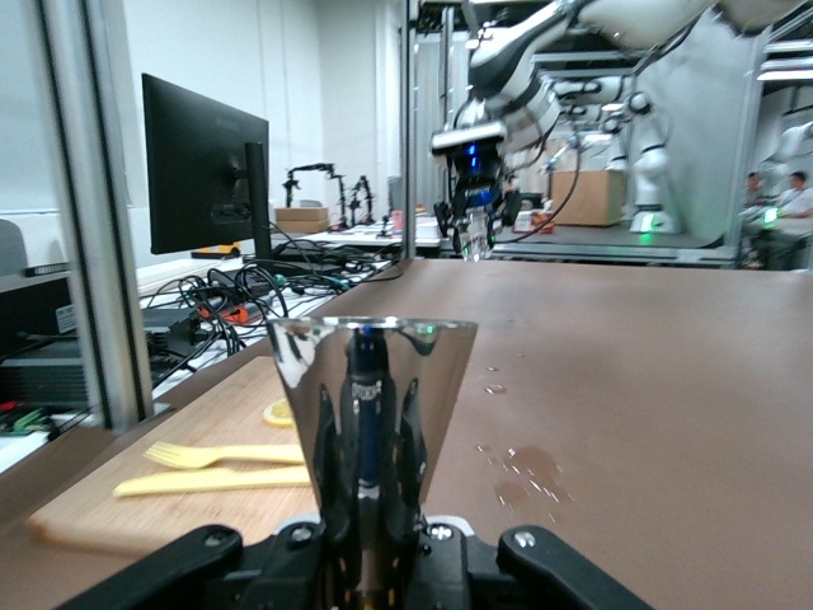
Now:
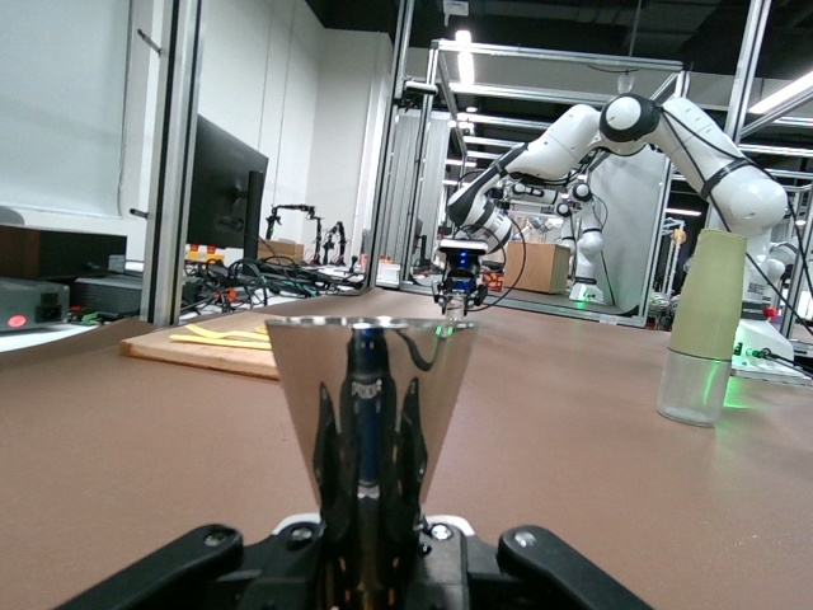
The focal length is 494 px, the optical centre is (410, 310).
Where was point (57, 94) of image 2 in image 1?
[33, 78]
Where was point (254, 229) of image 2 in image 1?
[263, 215]
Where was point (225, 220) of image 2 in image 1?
[226, 210]
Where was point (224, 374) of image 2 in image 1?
hidden
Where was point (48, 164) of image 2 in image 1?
[41, 160]
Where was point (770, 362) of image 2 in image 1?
out of view
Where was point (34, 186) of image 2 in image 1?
[31, 186]
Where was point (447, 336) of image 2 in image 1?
moved
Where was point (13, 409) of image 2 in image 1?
out of view
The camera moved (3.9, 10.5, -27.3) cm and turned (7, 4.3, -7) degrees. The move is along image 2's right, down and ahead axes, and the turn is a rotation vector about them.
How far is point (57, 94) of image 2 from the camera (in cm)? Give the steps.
Same point in image 1: (33, 78)
Lens distortion: small
Corrected for the turn = (33, 78) rotated by (-7, -4.3, 7) degrees = (23, 91)
Disparity in x = 23 - 57 = -34 px
Pixels from centre = 23 - 410 = -387 px
Depth = (focal length × move right - pixels from centre × move ahead) / disparity = (494 × 3.9 - (-387) × (-27.3)) / (-34) = (1926.6 - 10565.1) / (-34) = -8638.5 / (-34) = 254.1 cm
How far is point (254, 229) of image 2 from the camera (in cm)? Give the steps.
Same point in image 1: (263, 215)
Lens distortion: small
Corrected for the turn = (263, 215) rotated by (-7, -4.3, 7) degrees = (234, 255)
Disparity in y = 255 - 229 = 26 px
Pixels from centre = 255 - 310 = -55 px
Depth = (focal length × move down - pixels from centre × move ahead) / disparity = (494 × 10.5 - (-55) × (-27.3)) / 26 = (5187 - 1501.5) / 26 = 3685.5 / 26 = 141.8 cm
